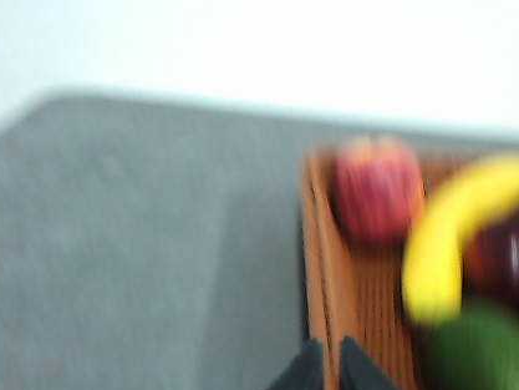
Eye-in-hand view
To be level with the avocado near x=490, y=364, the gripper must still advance 14.1 cm.
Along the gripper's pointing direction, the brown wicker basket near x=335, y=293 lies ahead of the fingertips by 17.3 cm.
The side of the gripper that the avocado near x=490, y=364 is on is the right.
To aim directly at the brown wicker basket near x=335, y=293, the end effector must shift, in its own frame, down.
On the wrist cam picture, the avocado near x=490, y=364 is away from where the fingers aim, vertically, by 10.1 cm down.
